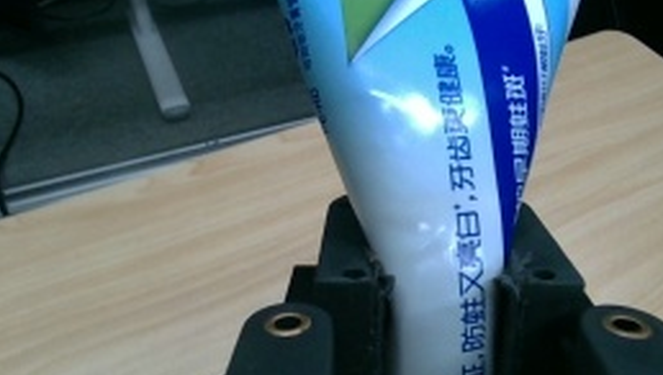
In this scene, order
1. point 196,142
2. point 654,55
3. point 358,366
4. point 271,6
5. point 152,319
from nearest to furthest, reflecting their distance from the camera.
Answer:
point 358,366, point 152,319, point 654,55, point 196,142, point 271,6

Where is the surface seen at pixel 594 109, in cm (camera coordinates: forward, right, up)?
(48.3, 23.5, 7.0)

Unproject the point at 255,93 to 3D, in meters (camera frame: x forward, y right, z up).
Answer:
(1.459, -0.191, 0.239)

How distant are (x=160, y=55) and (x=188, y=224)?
1219 mm

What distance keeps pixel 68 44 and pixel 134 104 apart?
0.324 meters

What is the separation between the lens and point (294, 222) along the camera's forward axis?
39.4 cm

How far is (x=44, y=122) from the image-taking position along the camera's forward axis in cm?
136.7

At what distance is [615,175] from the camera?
16.93 inches

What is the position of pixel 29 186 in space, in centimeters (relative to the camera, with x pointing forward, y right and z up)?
(123.7, -64.3, 0.1)

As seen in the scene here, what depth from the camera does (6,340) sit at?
0.333 m

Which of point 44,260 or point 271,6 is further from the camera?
point 271,6

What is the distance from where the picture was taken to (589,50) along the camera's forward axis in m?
0.543

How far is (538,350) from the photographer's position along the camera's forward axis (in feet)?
0.251

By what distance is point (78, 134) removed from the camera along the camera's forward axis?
1341mm

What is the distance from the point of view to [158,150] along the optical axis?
1.318 m

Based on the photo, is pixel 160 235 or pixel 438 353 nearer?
pixel 438 353

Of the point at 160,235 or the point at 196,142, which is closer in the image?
the point at 160,235

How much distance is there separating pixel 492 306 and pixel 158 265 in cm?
32.0

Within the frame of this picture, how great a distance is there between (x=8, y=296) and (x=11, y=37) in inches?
57.98

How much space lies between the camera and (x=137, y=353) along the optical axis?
1.079ft

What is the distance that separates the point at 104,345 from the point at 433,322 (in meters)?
0.300

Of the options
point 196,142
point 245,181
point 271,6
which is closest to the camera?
point 245,181

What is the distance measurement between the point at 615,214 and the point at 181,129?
112.9 cm
